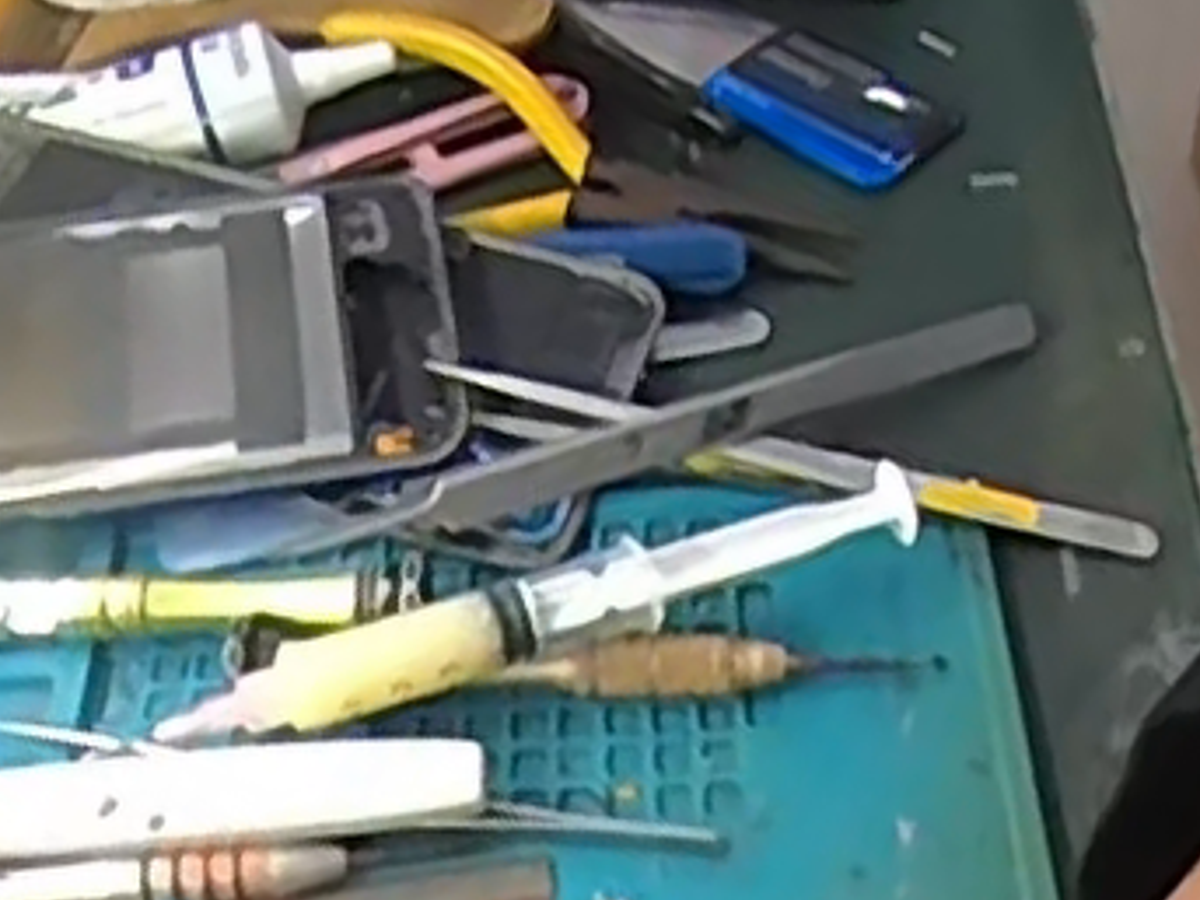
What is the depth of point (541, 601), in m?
0.33
